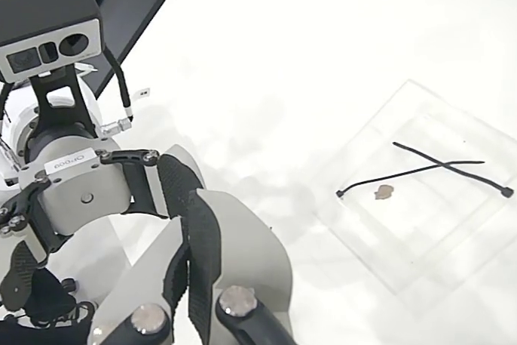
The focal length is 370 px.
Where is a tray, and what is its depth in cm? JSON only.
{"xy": [410, 247], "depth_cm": 25.2}
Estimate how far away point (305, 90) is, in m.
0.335
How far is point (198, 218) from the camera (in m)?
0.106
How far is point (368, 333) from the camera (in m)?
0.252
